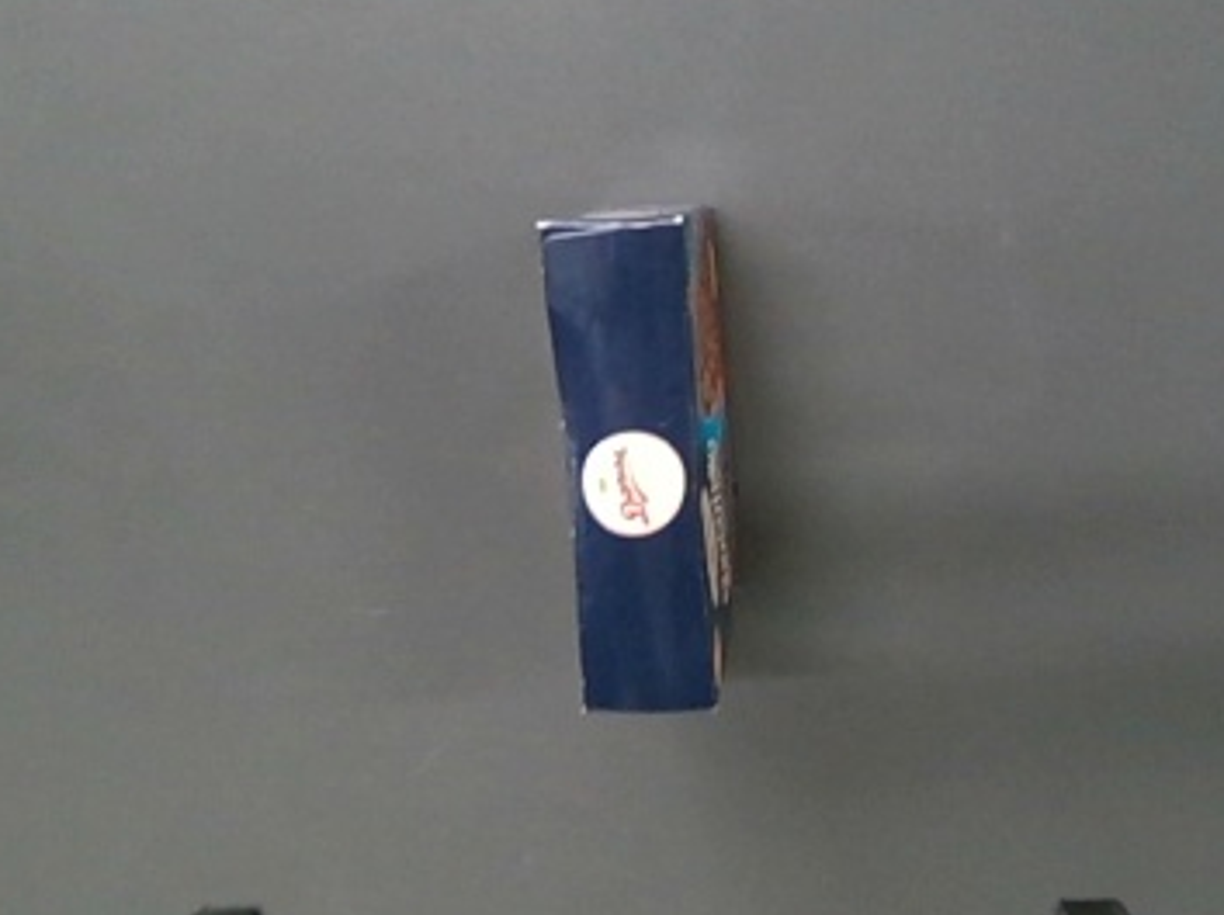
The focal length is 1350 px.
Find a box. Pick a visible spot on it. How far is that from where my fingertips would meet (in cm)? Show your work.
Where the fingertips would meet: at (648, 903), depth ≈ 16.3 cm
Box: at (639, 514), depth ≈ 39.9 cm
Forward = object depth − fingertip depth = 39.9 − 16.3 = 23.6 cm
Right of the fingertips ≈ -2.0 cm
Down from the fingertips ≈ -4.0 cm
Straight-line distance = √(forward² + right² + down²) = √(23.6² + (-2.0)² + (-4.0)²) = 24.0 cm
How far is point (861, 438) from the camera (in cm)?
51.8
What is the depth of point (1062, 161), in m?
0.493
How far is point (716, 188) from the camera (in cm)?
49.9
